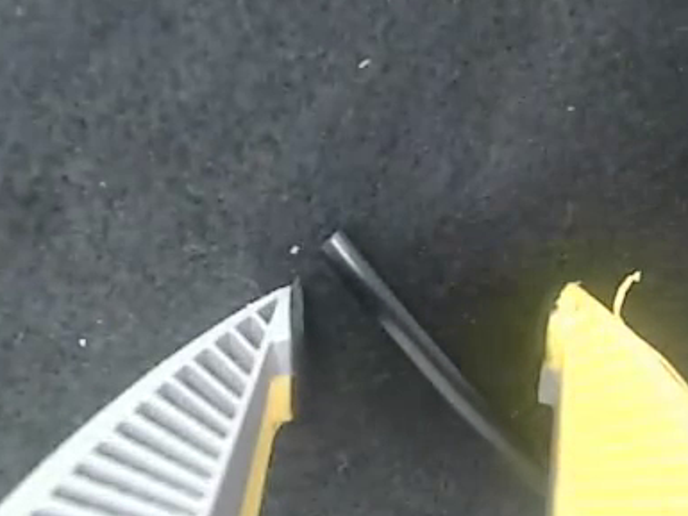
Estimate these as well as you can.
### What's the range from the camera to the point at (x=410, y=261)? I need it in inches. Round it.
5

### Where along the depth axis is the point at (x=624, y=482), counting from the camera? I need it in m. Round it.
0.09

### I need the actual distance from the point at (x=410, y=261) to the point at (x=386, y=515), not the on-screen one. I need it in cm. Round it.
4

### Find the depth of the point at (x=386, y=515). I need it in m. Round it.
0.13

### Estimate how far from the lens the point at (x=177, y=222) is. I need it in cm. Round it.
12

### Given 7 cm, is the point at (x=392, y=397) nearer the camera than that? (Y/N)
N.

